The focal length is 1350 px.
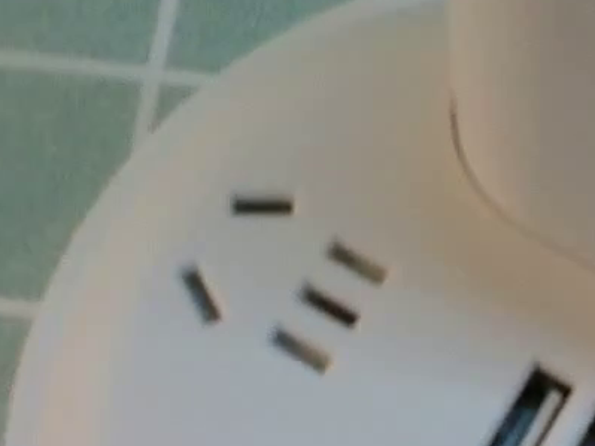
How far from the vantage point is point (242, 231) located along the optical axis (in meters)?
0.17

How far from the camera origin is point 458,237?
16.0cm

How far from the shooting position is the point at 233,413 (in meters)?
0.16

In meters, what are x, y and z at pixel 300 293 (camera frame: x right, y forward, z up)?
(0.000, 0.161, -0.008)

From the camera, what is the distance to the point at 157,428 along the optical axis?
0.515 ft

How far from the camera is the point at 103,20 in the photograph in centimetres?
21.7

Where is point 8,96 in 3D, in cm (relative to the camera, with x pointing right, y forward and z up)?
(-4.4, 21.4, 1.9)

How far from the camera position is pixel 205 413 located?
157 mm

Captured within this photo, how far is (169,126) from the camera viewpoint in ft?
0.61

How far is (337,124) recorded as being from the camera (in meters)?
0.17

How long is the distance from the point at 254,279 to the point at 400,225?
0.02 metres

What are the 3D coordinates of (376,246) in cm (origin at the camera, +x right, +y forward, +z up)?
(0.9, 16.2, -0.3)

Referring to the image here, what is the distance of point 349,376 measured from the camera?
6.11 inches

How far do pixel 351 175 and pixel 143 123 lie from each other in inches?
2.05
